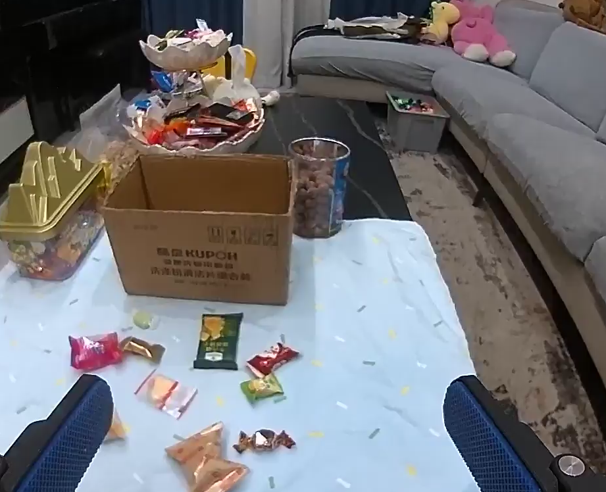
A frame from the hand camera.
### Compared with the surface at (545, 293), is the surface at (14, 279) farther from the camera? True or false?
False

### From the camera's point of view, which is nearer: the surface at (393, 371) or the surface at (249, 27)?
surface at (393, 371)

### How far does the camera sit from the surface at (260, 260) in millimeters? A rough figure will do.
485

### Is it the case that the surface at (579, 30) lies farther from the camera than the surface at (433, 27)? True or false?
False

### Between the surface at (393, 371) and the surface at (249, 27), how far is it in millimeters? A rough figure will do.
2576

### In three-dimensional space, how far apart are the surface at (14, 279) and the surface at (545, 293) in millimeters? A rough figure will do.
1406

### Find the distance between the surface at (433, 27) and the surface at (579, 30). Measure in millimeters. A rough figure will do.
979

